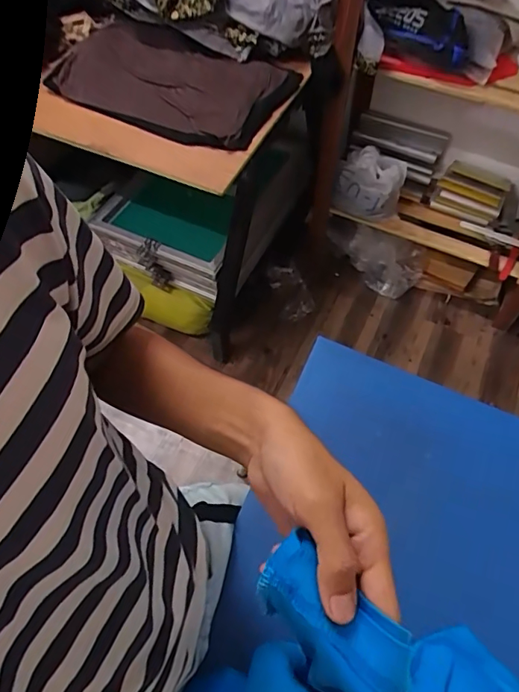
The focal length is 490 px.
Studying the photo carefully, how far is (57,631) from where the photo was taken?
304 mm

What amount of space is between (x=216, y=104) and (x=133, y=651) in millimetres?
1147

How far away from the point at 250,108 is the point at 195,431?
966mm

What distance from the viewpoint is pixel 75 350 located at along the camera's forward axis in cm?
28.9

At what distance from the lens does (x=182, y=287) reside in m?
1.635

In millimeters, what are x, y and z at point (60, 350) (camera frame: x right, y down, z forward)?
(-113, 3, 276)

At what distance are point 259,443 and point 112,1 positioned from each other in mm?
1582

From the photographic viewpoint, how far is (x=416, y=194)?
174.5 cm

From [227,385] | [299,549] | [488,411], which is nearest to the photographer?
[299,549]

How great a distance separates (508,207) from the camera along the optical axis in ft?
5.509

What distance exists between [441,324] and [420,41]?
947 millimetres

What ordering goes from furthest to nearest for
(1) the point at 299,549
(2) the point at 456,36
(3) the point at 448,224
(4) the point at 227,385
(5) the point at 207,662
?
1. (3) the point at 448,224
2. (2) the point at 456,36
3. (5) the point at 207,662
4. (4) the point at 227,385
5. (1) the point at 299,549

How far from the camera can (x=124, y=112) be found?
117.4 cm

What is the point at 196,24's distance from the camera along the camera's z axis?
4.243ft

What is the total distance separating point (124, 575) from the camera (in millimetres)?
350

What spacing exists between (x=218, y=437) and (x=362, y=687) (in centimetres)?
17.2

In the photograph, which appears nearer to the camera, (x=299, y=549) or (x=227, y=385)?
(x=299, y=549)

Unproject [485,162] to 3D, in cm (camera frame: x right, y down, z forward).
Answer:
(76.5, -62.3, 165.9)

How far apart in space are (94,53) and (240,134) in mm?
532

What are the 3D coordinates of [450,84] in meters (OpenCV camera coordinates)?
(0.504, -0.689, 1.290)

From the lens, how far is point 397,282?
1835 millimetres

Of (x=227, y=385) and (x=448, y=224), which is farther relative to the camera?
(x=448, y=224)

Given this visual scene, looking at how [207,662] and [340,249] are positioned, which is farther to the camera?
[340,249]
